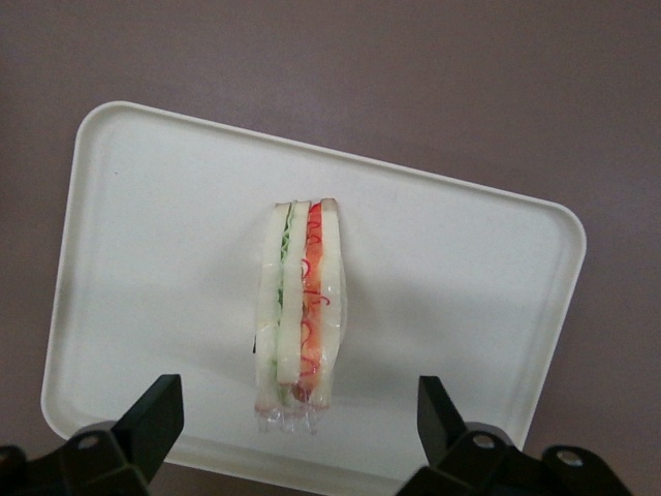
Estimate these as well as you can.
- end effector to the cream rectangular tray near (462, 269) axial: 5.8 inches.
- L/R offset from the jaws to the cream rectangular tray: Right: 4.4 inches.
